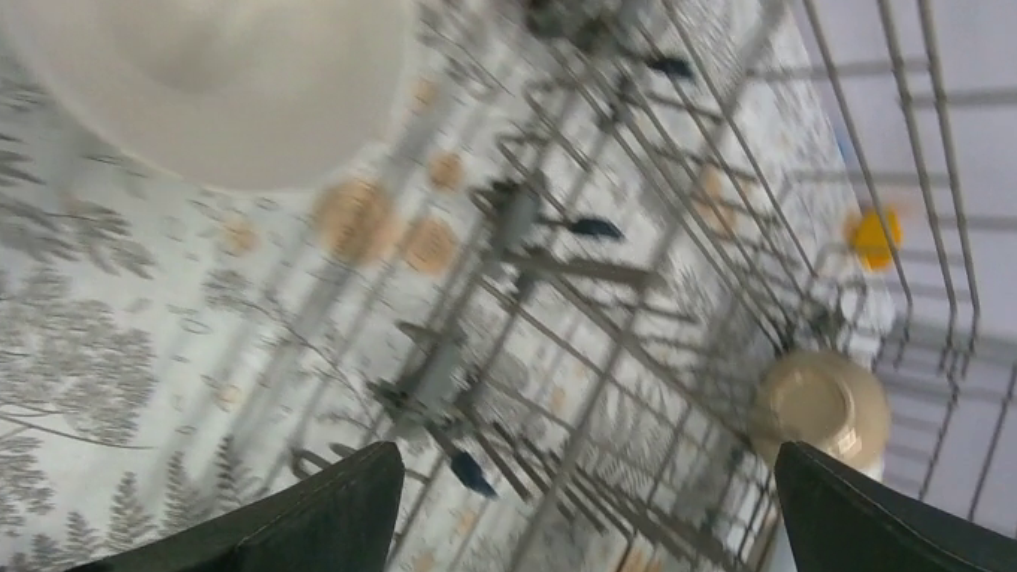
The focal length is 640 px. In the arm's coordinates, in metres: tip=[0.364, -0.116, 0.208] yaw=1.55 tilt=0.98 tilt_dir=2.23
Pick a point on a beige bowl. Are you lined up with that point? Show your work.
Beige bowl: pixel (205, 75)
Where the gripper would land if it went straight down: (250, 312)
Gap right in the image ~ -0.003 m
Gap up in the image ~ 0.092 m
Image right, in the arm's axes = (cos(yaw), sin(yaw)) = (cos(1.55), sin(1.55)) = (0.021, 1.000)
Image up, in the arm's axes = (-sin(yaw), cos(yaw)) = (-1.000, 0.021)
Move = gap right * image right + gap up * image up = -0.003 * (0.021, 1.000) + 0.092 * (-1.000, 0.021) = (-0.092, -0.001) m
Target = tip + move = (0.364, -0.116) + (-0.092, -0.001) = (0.272, -0.117) m
Length of the move = sqrt((-0.092)**2 + (-0.001)**2) = 0.092 m
Lined up (within 0.02 m)? 0.092 >= 0.02, so no
